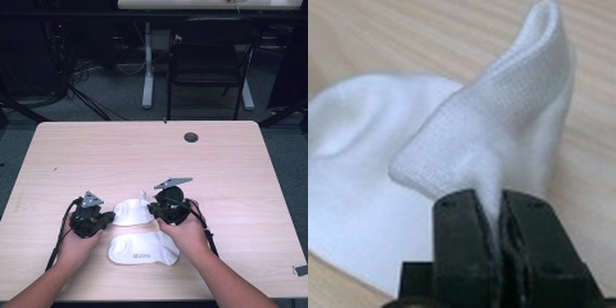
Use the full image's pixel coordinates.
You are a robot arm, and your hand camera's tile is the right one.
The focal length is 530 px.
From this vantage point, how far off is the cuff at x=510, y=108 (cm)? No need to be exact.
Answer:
around 11 cm
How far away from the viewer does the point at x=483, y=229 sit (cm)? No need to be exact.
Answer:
around 9 cm
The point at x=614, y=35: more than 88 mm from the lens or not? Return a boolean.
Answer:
true
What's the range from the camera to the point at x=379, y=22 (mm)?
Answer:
around 231 mm
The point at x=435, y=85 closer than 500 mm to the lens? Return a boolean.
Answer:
true
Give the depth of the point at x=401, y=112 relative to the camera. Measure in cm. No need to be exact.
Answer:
around 20 cm
